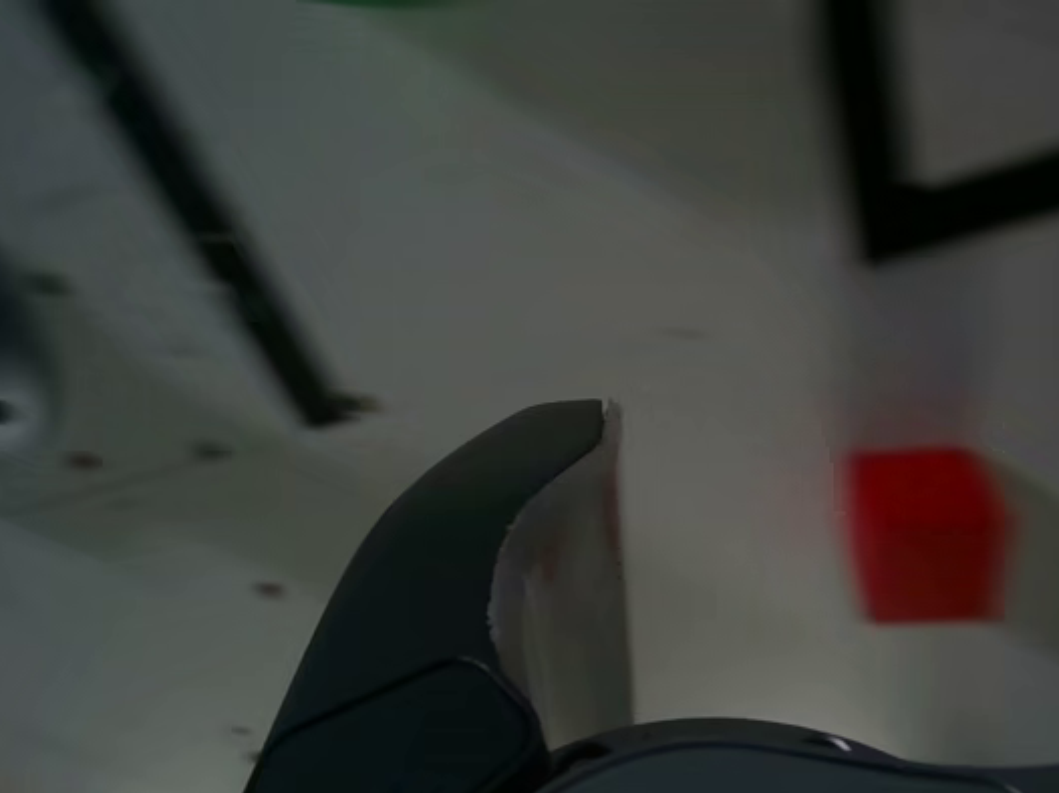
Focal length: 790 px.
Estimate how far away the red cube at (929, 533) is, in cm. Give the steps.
Physical span: about 4.7 cm
Opposite edges: (847, 537), (1008, 531)
Span in pixels = sqrt((1008 - 847)^2 + (537 - 531)^2) = 161 px
Depth = focal length * physical span / span in pixels = 790 * 4.7 / 161 = 23.1 cm
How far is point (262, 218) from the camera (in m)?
0.233
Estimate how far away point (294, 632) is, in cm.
33.5
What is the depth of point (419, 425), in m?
0.270
